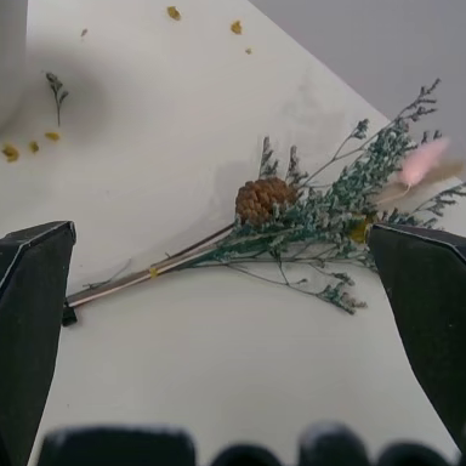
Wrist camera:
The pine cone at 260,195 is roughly 2.1 cm across.
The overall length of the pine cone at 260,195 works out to 3.5 cm.
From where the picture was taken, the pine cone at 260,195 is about 28.1 cm away.
